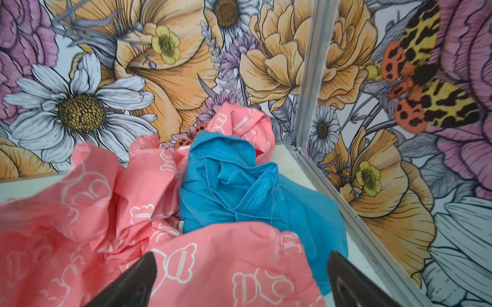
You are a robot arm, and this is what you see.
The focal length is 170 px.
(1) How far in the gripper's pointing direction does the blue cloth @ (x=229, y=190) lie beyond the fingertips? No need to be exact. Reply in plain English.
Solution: About 13 cm.
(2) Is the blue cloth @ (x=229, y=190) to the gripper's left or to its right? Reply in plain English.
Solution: Should be left.
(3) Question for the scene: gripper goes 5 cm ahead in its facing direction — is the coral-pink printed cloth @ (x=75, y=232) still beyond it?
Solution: yep
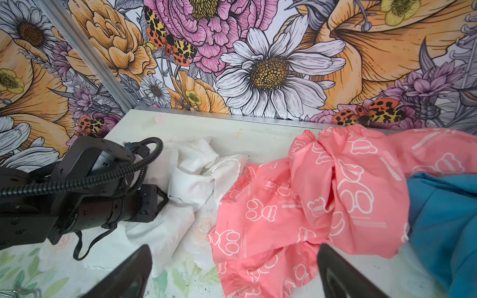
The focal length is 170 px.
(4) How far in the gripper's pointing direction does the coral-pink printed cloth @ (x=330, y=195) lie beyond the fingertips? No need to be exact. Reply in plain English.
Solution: About 12 cm.
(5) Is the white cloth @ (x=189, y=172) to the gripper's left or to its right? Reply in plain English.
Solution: Should be left.
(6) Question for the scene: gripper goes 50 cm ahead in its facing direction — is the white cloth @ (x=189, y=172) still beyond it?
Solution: nope
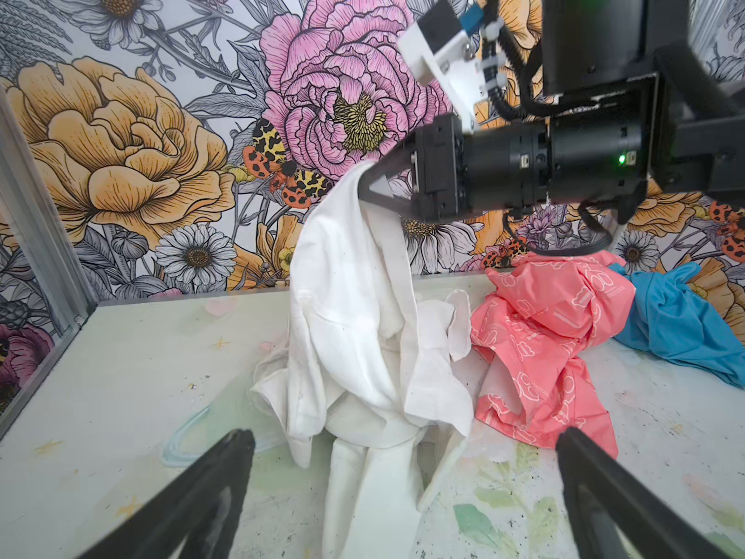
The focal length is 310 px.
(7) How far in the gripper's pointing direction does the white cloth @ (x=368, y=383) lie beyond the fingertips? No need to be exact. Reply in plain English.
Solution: About 14 cm.
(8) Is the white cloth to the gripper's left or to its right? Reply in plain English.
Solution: Should be left.
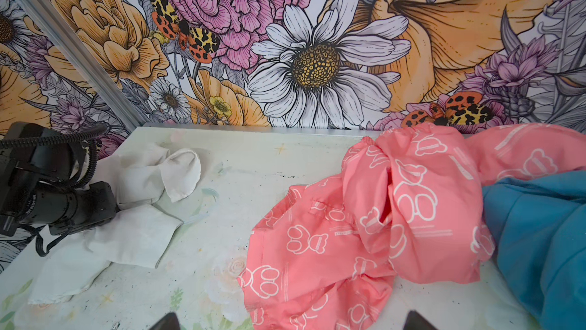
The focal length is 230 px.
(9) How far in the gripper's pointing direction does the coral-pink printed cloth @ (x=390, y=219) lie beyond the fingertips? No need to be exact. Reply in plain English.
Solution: About 13 cm.
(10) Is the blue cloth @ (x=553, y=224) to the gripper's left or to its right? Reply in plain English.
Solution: Should be right.
